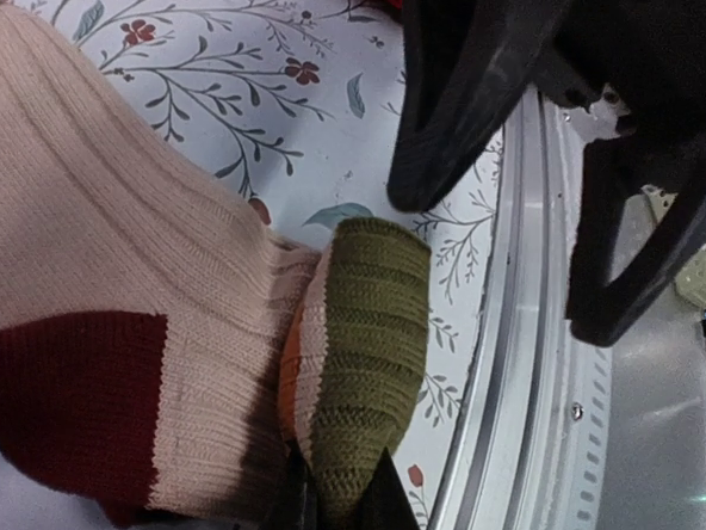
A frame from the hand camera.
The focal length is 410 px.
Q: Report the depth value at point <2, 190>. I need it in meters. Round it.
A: 0.08 m
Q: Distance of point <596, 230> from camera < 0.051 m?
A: no
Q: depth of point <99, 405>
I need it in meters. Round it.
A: 0.07 m
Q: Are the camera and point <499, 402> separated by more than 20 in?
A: no
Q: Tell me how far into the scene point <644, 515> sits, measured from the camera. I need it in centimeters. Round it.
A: 21 cm
